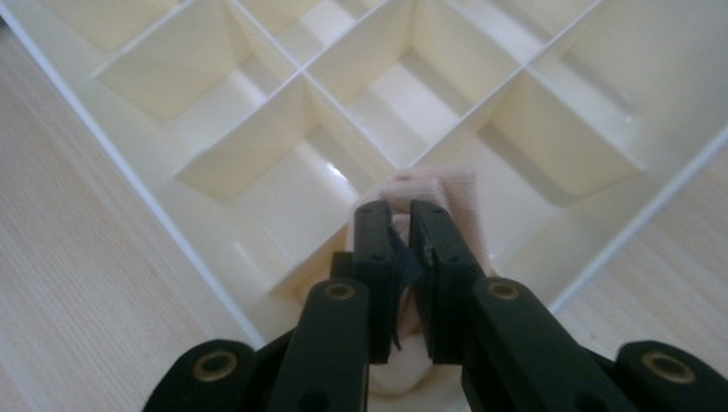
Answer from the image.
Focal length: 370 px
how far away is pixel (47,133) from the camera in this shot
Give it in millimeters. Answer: 201 mm
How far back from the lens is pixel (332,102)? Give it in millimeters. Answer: 141 mm
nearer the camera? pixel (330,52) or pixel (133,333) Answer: Pixel (330,52)
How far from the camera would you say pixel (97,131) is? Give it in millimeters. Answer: 112 mm
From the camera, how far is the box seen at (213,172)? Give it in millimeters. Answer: 156 mm
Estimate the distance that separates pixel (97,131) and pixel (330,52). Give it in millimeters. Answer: 89 mm
